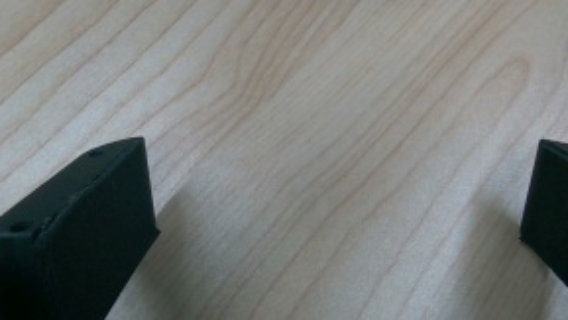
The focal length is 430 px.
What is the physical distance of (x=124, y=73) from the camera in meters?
0.119

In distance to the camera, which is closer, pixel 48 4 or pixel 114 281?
pixel 114 281

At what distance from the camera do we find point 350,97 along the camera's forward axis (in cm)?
11.3

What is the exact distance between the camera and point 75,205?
0.066 meters

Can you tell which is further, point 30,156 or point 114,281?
point 30,156

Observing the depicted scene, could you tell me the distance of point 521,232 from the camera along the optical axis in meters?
0.096

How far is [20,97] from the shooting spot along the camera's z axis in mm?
117

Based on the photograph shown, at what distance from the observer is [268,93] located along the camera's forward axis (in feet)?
0.377

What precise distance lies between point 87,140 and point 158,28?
3.9cm

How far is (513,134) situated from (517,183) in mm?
14

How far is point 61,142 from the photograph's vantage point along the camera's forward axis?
11.1 centimetres

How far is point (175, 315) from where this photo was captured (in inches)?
3.66

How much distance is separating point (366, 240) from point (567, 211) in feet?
0.133

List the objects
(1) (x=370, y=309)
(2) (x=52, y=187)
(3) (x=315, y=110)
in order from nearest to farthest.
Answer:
(2) (x=52, y=187) < (1) (x=370, y=309) < (3) (x=315, y=110)

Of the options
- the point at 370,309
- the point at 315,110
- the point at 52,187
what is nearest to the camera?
the point at 52,187

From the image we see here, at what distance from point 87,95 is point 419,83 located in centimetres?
9.0

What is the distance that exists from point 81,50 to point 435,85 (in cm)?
10.0

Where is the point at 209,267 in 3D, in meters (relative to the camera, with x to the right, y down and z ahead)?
(-0.017, 0.024, 0.097)

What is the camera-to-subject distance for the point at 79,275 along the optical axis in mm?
67

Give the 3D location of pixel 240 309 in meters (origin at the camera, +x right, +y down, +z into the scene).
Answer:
(-0.009, 0.032, 0.093)

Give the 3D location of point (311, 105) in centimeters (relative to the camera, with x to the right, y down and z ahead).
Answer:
(0.7, -1.5, 11.3)

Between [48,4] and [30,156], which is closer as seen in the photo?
[30,156]

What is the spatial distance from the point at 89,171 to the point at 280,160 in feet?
0.149
